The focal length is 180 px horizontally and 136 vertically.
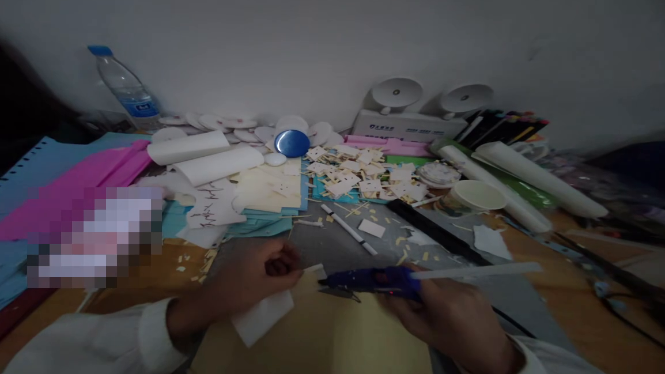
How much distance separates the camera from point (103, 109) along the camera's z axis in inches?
14.82

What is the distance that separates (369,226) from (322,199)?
101 mm

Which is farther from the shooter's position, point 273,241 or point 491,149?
point 491,149

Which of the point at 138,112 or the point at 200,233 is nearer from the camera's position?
the point at 200,233

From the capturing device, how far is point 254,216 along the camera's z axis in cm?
28.7

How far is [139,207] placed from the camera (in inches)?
9.02

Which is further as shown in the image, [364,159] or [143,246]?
[364,159]

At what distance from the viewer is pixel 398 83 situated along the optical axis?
39.0cm

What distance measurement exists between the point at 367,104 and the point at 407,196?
276mm

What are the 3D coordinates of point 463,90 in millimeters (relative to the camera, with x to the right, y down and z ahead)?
(243, -245, 397)

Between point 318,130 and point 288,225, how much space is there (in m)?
0.293

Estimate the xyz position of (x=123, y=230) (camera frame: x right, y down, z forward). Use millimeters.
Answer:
(-300, 84, 214)

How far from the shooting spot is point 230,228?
268 millimetres

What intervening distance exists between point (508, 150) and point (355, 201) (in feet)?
0.972

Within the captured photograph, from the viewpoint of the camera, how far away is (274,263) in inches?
9.59

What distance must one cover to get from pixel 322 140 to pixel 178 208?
346 millimetres

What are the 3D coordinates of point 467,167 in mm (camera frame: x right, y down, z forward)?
(263, -52, 421)

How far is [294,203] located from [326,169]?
12.6 cm

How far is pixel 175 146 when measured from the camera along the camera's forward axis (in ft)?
1.037

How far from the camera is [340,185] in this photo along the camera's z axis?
0.359m

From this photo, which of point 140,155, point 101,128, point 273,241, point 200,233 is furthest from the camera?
point 101,128

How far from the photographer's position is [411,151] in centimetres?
49.8

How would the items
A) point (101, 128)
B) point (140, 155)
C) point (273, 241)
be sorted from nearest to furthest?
point (273, 241), point (140, 155), point (101, 128)
